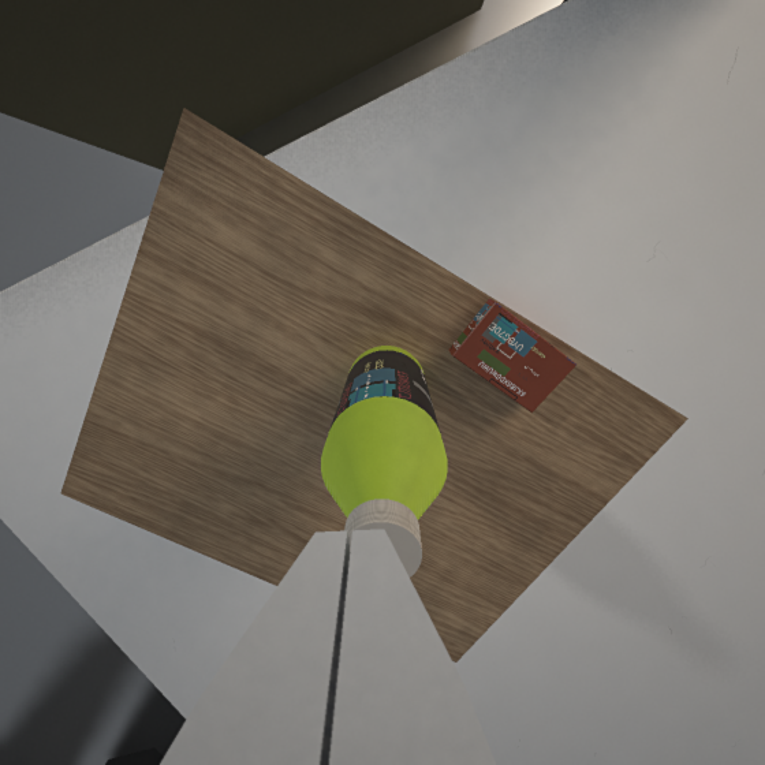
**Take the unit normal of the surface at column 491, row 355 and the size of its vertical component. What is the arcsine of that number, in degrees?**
90

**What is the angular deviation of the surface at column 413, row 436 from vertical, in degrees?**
28

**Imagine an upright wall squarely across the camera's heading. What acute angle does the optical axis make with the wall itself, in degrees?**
20

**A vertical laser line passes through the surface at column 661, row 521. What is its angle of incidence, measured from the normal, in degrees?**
0

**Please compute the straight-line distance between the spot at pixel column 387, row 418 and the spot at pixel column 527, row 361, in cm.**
16

